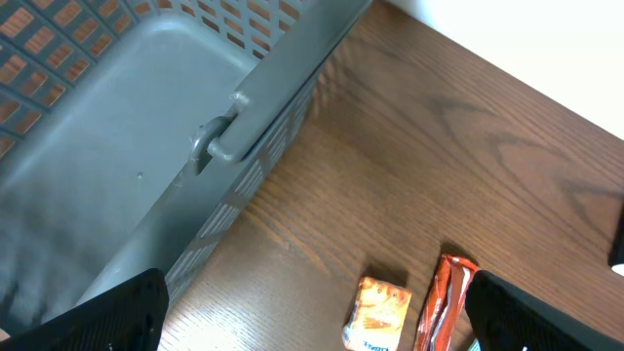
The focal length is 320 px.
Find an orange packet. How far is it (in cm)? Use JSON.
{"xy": [371, 331], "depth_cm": 32.0}
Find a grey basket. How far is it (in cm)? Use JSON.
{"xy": [129, 71], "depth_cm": 34.2}
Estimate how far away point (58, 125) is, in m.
0.319
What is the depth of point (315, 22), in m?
0.166
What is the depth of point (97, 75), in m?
0.332
